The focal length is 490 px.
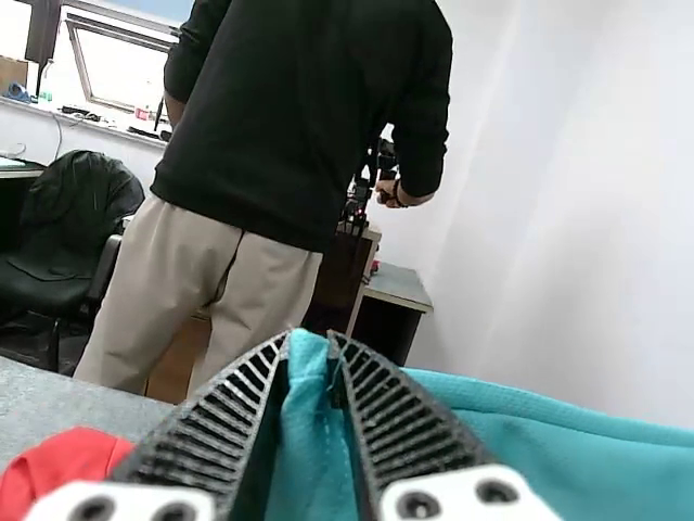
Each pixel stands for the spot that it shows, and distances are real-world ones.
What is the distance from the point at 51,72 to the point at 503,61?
168.3cm

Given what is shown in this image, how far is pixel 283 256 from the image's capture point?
71.7 centimetres

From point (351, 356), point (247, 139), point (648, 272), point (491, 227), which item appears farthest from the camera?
point (491, 227)

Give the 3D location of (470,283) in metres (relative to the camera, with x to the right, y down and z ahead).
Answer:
(0.430, 0.092, 1.553)

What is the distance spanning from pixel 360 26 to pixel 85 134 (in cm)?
147.9

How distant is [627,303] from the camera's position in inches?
37.56

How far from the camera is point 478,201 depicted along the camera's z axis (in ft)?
5.066

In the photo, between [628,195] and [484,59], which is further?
[484,59]

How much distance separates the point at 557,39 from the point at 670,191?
652mm

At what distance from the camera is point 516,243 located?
137.9 cm

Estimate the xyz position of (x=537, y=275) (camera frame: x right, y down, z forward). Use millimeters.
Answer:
(523, 53, 1269)

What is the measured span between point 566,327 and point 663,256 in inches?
11.72

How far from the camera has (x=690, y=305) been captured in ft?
2.637

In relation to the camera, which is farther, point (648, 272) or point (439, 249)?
point (439, 249)

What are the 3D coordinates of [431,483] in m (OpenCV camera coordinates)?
(0.015, 0.034, 0.074)

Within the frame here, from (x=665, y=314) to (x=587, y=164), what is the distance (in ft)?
1.426

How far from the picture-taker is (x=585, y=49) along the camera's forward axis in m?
1.244

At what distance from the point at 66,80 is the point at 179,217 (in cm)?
164.1

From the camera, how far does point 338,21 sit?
63.8cm

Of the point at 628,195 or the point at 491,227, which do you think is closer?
the point at 628,195

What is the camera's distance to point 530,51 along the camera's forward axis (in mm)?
1435

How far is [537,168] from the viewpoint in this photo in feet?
4.421

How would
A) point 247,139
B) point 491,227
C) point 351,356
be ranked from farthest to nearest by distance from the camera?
1. point 491,227
2. point 247,139
3. point 351,356
